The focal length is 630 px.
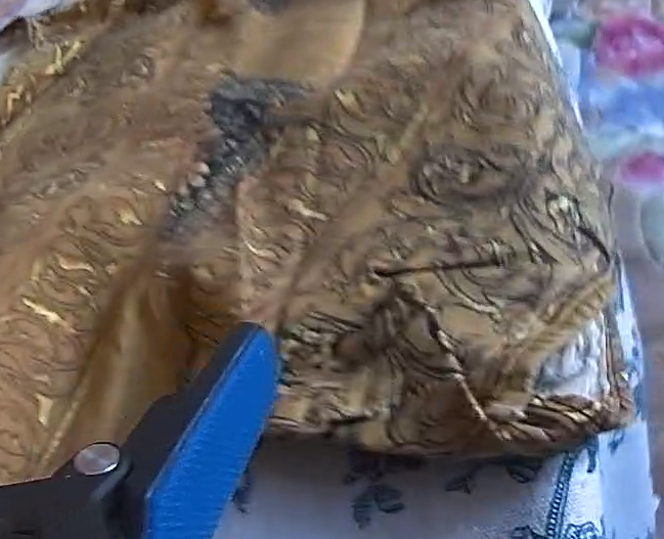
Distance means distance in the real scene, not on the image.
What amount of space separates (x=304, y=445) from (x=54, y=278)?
0.299 ft

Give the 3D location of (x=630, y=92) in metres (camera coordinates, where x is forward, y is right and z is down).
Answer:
(0.532, 0.280, -0.165)

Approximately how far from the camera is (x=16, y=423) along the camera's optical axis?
152mm

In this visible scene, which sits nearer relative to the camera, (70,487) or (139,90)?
(70,487)

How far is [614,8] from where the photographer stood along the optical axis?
0.603m

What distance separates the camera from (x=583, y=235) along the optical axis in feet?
0.513

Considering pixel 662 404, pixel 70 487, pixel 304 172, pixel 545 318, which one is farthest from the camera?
pixel 662 404

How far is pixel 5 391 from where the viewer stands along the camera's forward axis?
0.520ft

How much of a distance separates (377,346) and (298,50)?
13.3 cm

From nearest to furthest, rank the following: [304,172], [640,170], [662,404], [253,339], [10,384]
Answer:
1. [253,339]
2. [10,384]
3. [304,172]
4. [662,404]
5. [640,170]

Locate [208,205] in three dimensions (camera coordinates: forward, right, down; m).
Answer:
(0.189, -0.038, -0.018)

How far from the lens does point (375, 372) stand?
0.135 m

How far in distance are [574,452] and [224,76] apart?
0.181 meters

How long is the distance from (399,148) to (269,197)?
41 millimetres

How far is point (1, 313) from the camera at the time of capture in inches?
6.88

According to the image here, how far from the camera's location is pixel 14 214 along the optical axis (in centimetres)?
21.1

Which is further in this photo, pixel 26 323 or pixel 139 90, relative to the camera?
pixel 139 90

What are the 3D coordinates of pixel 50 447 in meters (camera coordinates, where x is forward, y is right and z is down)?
(0.148, -0.074, 0.047)

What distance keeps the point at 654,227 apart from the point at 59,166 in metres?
0.412

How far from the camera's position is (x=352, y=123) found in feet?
0.637

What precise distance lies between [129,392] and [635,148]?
18.76 inches

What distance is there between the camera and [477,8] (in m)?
0.212

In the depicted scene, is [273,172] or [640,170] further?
[640,170]
